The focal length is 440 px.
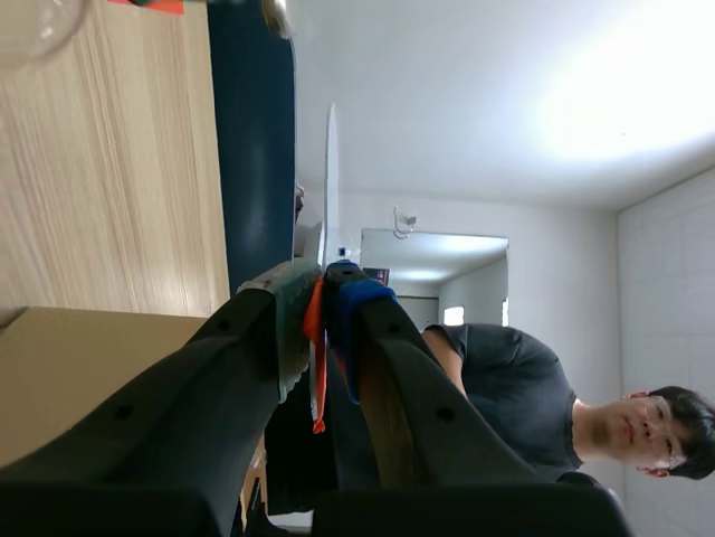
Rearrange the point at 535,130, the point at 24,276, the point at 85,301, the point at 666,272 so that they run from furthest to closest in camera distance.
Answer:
the point at 666,272 > the point at 535,130 > the point at 85,301 > the point at 24,276

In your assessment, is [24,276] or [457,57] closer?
[24,276]

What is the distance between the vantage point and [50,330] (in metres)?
0.210

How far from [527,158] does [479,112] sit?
0.465 metres

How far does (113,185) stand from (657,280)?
252.7 centimetres

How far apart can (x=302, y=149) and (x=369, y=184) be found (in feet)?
1.658

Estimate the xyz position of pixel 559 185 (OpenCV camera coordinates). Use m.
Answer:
(1.008, -0.417, 2.254)

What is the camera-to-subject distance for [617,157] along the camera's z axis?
191.3 centimetres

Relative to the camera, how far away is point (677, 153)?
1848 millimetres

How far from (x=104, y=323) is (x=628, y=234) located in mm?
2756

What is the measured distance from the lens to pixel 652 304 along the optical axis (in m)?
2.220

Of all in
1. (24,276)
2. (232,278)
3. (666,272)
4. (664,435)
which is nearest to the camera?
(24,276)

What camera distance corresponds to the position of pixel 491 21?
1216 millimetres

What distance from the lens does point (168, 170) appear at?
37.7 cm

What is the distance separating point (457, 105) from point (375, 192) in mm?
990

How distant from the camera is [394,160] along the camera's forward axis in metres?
2.128

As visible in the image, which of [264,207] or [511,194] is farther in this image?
[511,194]

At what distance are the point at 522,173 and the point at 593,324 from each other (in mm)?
989

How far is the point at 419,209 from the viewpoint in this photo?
101.55 inches

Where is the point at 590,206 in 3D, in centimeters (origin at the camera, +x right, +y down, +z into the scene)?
(129.8, -34.1, 249.7)

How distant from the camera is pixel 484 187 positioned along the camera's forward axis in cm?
235.8

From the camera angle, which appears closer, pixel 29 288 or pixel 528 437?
pixel 29 288

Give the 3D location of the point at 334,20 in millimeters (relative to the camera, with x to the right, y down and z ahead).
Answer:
(-85, -702, 1244)
